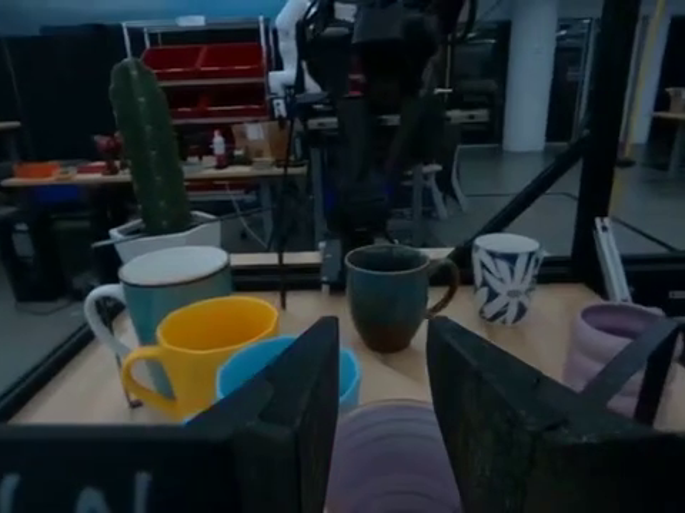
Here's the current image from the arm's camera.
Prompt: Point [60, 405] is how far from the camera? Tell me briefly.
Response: Looks like 0.49 meters.

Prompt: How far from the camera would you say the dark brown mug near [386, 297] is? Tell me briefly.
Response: The camera is 0.51 meters from the dark brown mug near [386, 297].

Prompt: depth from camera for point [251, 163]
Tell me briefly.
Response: Around 3.28 meters.

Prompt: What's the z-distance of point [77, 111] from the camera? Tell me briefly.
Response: 4.44 meters from the camera.

